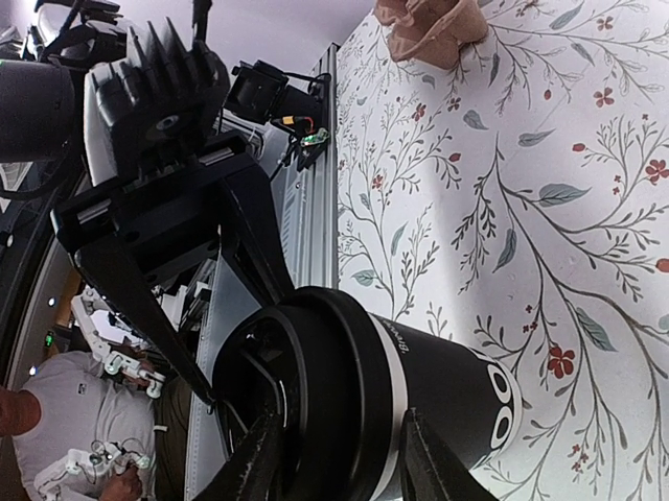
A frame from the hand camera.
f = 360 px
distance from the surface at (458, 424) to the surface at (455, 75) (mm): 276
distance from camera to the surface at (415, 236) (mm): 261
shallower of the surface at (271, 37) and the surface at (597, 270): surface at (597, 270)
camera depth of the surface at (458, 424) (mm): 110
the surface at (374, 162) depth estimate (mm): 346
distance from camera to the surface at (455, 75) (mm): 275
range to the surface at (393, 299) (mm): 261
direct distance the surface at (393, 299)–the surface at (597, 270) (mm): 150
